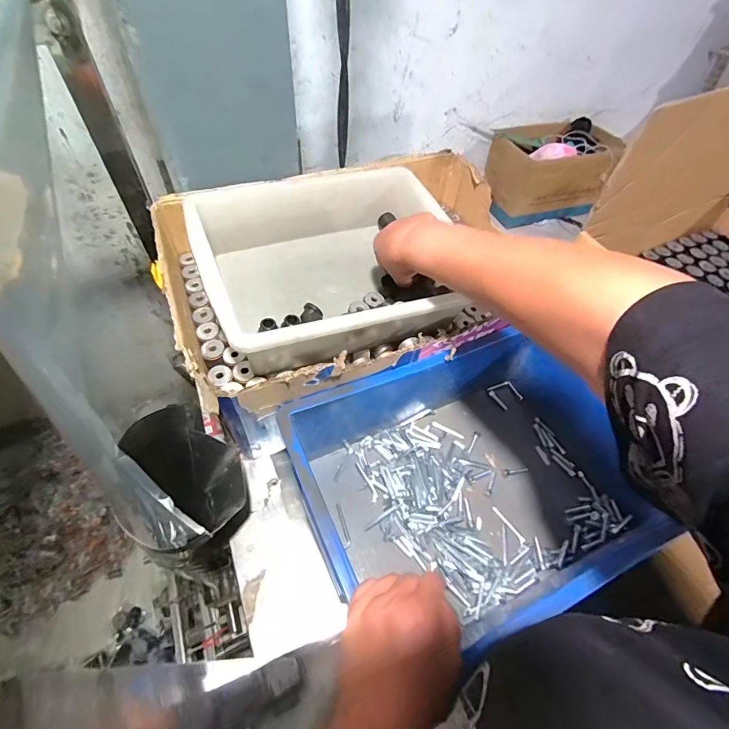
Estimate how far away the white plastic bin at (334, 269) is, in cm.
51.6
